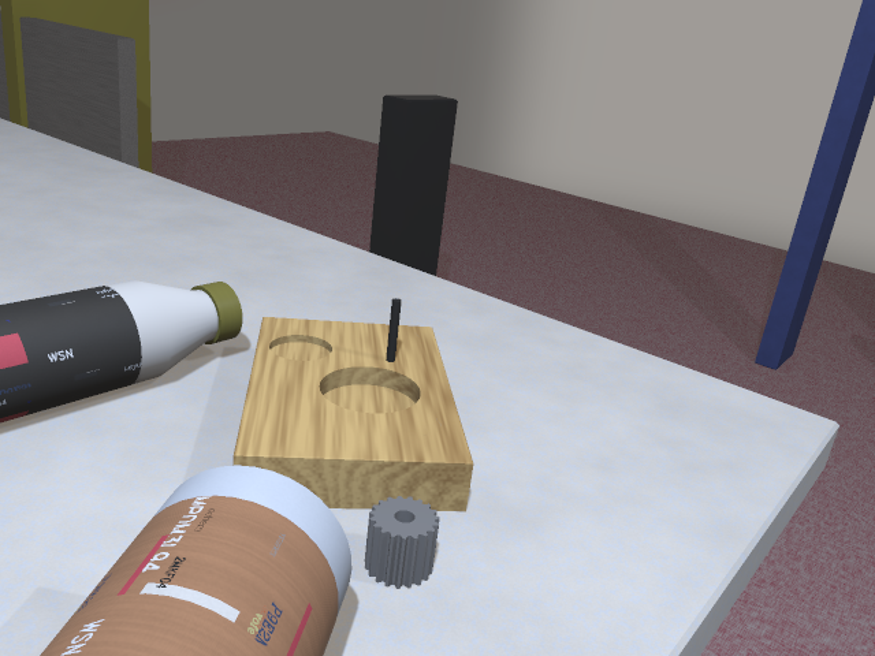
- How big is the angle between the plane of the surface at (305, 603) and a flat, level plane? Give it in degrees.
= 57
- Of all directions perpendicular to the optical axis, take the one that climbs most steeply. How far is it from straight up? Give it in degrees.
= 22
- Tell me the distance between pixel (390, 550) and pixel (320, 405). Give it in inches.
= 3.4
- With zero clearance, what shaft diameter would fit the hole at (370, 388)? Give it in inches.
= 1.7
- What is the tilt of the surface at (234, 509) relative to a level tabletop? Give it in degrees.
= 3
